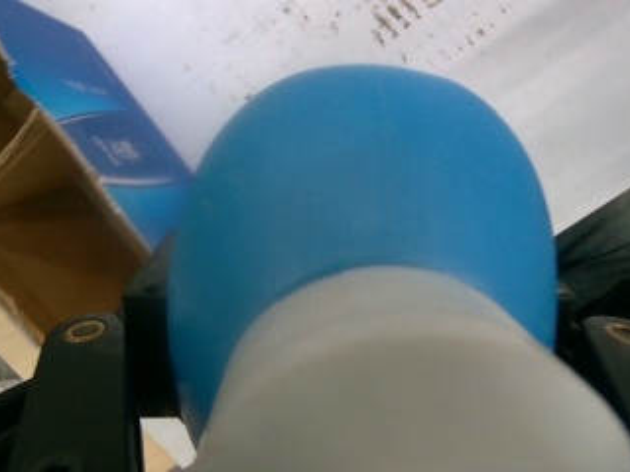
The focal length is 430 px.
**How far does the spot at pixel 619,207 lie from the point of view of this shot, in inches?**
The spot at pixel 619,207 sits about 19.5 inches away.

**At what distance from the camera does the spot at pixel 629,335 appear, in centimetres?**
The spot at pixel 629,335 sits about 8.6 centimetres away.

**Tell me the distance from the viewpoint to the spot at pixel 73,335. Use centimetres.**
Around 8.2 centimetres.

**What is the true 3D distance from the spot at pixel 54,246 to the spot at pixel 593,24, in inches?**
It's about 17.8 inches.

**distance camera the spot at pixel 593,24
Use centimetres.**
Somewhere near 35.5 centimetres.

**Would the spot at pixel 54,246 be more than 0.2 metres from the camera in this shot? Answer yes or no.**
Yes.

